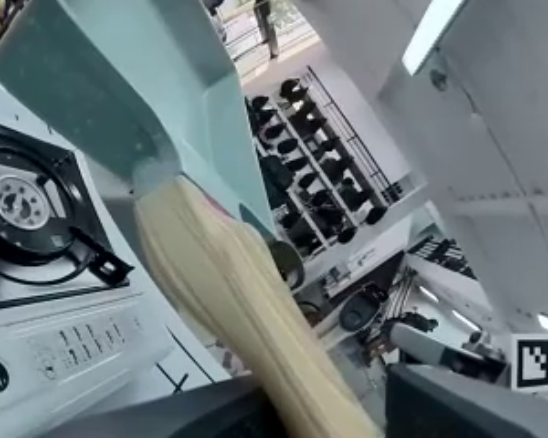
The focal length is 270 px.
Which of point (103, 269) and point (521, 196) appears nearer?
point (103, 269)

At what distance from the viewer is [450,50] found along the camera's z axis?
6.240ft

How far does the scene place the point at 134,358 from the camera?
26.3 cm

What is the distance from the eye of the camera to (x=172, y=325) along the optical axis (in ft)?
1.58

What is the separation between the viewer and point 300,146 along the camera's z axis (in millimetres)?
3101

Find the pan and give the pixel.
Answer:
(112,42)

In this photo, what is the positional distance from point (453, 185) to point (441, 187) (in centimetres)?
21.9

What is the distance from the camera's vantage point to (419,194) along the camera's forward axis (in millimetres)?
3405

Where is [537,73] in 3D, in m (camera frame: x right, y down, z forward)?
(1.692, -1.048, 1.208)

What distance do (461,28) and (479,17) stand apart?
0.23m

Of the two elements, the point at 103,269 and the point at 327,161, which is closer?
the point at 103,269

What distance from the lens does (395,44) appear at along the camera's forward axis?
8.415ft

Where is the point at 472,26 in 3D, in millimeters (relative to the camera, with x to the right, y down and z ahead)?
(1402, -1529, 1520)

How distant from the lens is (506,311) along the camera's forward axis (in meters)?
3.16

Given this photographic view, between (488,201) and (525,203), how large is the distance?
0.64 metres

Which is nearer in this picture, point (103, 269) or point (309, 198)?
point (103, 269)

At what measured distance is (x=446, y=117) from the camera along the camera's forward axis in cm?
252.8

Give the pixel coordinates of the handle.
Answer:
(265, 353)

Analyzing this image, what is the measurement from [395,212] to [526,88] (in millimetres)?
2187
